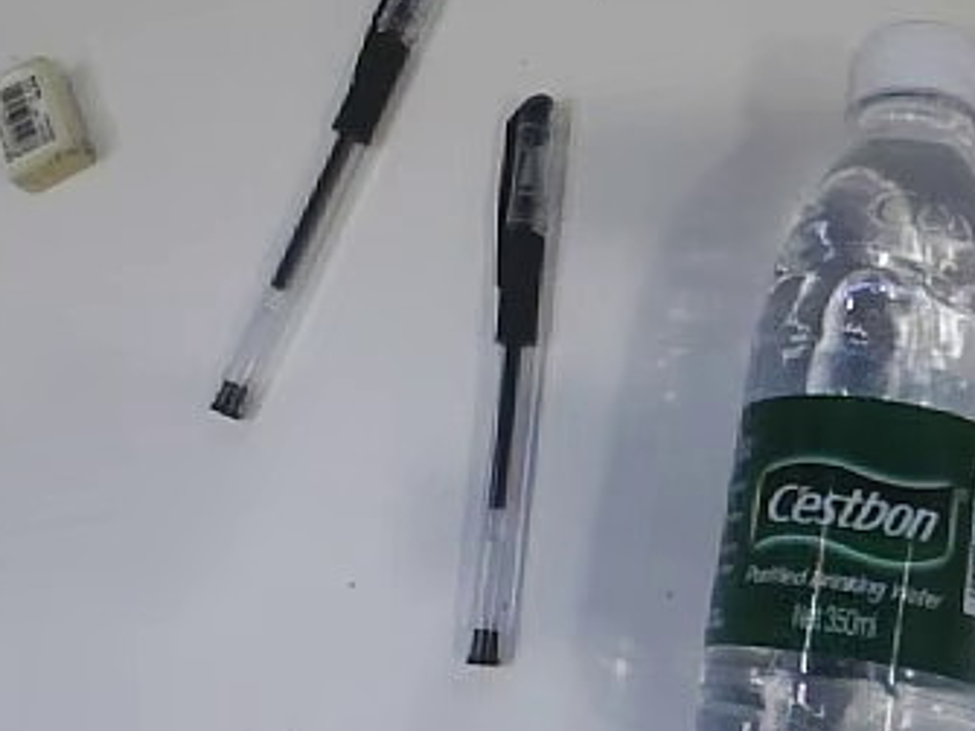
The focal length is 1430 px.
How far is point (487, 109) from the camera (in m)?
0.387
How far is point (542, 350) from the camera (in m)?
0.369
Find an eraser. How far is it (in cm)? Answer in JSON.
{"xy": [42, 129], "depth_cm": 39.8}
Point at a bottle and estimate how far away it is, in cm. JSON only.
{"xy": [874, 473], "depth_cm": 28.6}
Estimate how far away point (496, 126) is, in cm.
38.6
